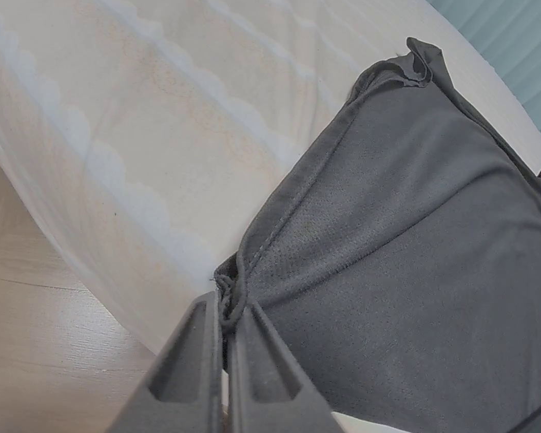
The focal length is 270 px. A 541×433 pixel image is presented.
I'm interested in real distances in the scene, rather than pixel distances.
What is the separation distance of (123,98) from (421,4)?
1062mm

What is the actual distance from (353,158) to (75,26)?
7.69 inches

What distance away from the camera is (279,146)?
148mm

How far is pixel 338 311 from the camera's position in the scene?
0.127 metres

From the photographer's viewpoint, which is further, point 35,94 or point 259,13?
point 259,13

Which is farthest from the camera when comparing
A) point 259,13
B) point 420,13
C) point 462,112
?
point 420,13

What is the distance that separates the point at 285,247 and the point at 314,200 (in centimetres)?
3.1

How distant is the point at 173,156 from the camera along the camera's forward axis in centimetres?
11.9

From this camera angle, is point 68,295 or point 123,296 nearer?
point 123,296

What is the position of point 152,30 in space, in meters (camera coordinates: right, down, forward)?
(-0.073, -0.117, 0.133)

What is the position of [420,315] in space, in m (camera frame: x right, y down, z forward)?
(0.090, 0.061, 0.152)

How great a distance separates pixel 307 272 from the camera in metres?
0.122

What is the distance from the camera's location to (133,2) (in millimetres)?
133

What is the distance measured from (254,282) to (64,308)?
1.589ft

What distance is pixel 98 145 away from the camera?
0.106 m

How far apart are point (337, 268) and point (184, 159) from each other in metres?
0.090

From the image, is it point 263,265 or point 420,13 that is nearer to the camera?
point 263,265

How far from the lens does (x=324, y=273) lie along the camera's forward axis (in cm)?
12.7

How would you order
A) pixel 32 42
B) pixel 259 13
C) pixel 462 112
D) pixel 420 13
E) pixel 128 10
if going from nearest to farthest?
pixel 32 42
pixel 128 10
pixel 259 13
pixel 462 112
pixel 420 13

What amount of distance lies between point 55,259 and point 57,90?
45.2cm

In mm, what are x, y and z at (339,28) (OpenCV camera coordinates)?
(83, -201, 248)

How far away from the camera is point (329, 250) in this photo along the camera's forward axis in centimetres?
13.1

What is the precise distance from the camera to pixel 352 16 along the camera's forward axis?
0.935 feet
